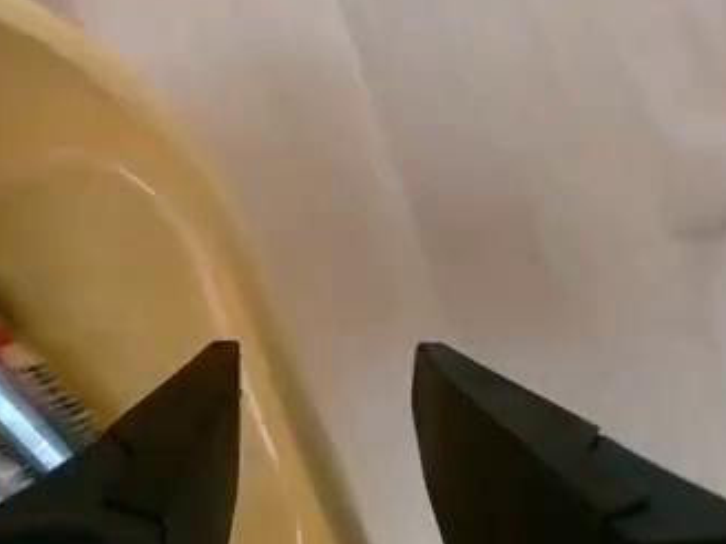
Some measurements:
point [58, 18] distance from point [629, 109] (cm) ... 10.7
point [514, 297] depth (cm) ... 14.4
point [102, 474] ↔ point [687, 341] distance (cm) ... 12.3
